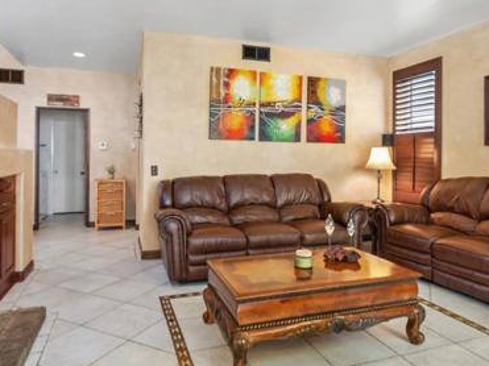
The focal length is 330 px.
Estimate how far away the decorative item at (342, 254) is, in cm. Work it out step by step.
Edges: (323, 253), (360, 255)
Physical span ≈ 27.8 cm
Apparent span = √((360 − 323)² + (255 − 253)²) = 37 px
Distance = focal length × physical span / apparent span = 330 × 27.8 / 37 = 247.9 cm
